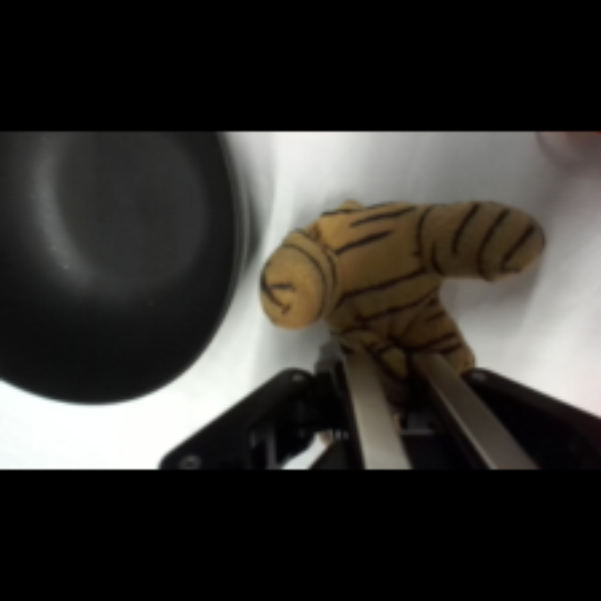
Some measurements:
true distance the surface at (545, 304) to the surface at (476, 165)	79 millimetres
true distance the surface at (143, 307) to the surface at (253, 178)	101 millimetres
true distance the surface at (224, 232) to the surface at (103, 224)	77 millimetres
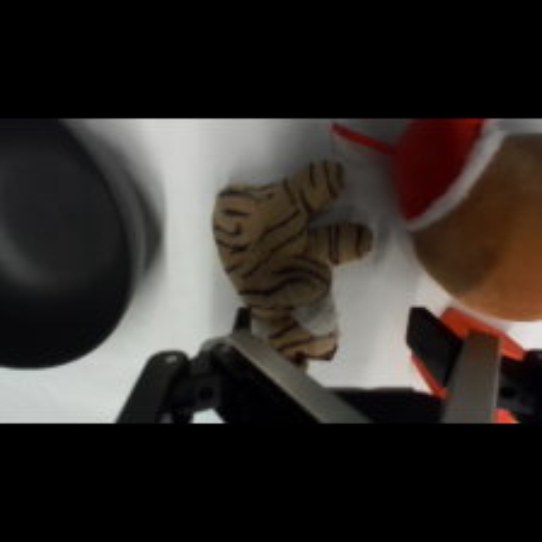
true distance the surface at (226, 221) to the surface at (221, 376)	96 millimetres
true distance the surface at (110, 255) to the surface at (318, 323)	168 millimetres
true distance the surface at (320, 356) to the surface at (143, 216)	165 millimetres
